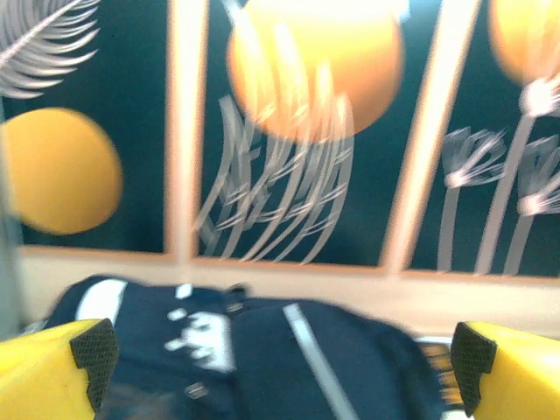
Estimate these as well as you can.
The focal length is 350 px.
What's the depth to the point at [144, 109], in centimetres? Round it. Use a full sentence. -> Measured from the camera, the point at [144, 109] is 46 cm away.
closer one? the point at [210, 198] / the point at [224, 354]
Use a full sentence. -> Comparing how far the point at [210, 198] and the point at [224, 354] are from the camera, the nearer is the point at [224, 354].
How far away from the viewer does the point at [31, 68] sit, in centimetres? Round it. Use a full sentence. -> The distance from the camera to the point at [31, 68] comes out to 43 cm.
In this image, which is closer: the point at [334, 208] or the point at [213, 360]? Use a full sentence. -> Depth-wise, of the point at [334, 208] and the point at [213, 360], the nearer is the point at [213, 360].
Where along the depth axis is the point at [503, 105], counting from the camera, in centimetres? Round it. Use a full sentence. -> Along the camera's viewing axis, the point at [503, 105] is 51 cm out.
